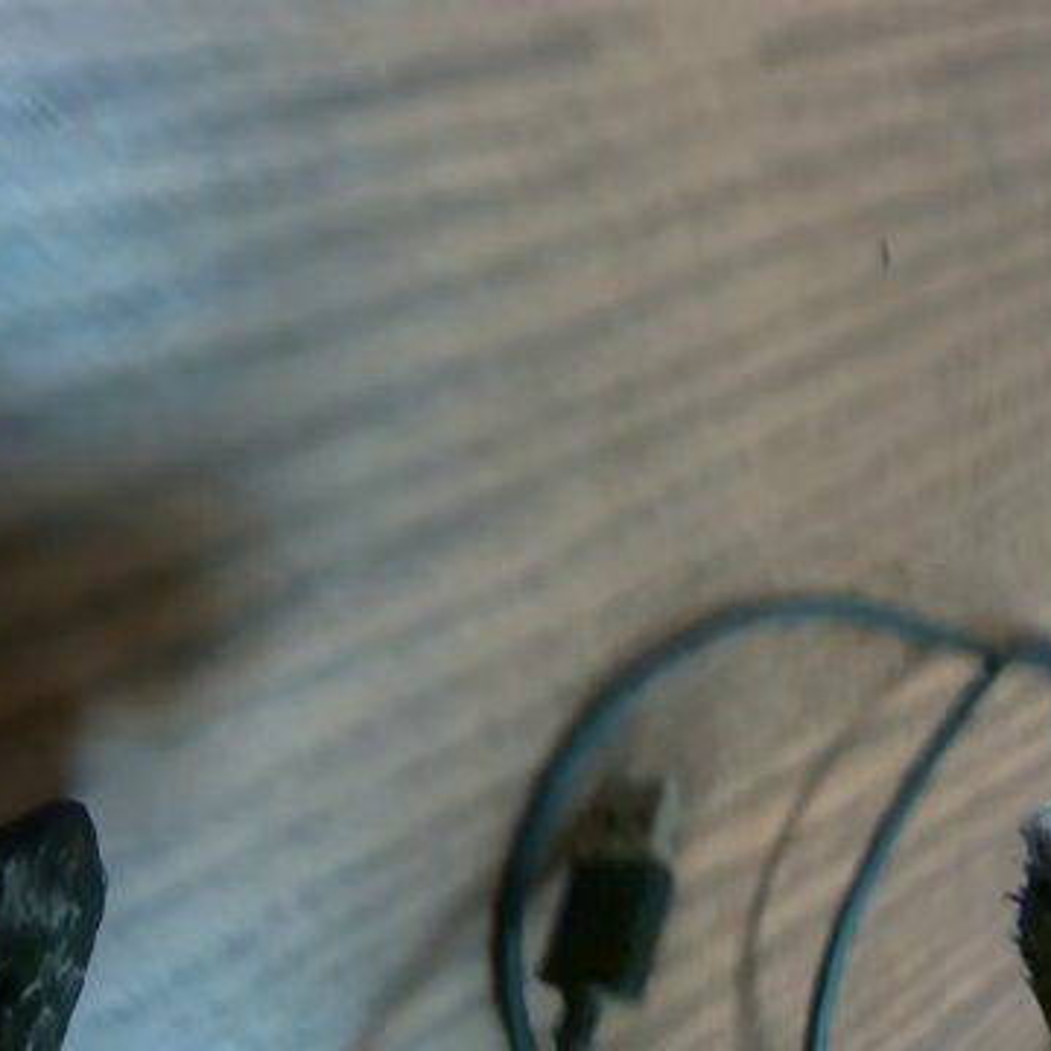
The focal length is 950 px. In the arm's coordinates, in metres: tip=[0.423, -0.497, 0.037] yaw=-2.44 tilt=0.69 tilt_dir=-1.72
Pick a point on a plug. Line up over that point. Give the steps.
Plug: pixel (617, 883)
Where the gripper would land: (416, 770)
Error right in the picture ≈ 0.023 m
Error up in the picture ≈ -0.014 m
Picture right, in the arm's axes = (cos(yaw), sin(yaw)) = (cos(-2.44), sin(-2.44)) = (-0.764, -0.645)
Picture up, in the arm's axes = (-sin(yaw), cos(yaw)) = (0.645, -0.764)
Move = error right × picture right + error up × picture up = 0.023 × (-0.764, -0.645) + (-0.014) × (0.645, -0.764) = (-0.027, -0.004) m
New position = tip + move = (0.423, -0.497) + (-0.027, -0.004) = (0.396, -0.501) m
Length of the move = √((-0.027)² + (-0.004)²) = 0.027 m
Already lined up (within 0.02 m)? 0.027 ≥ 0.02, so no
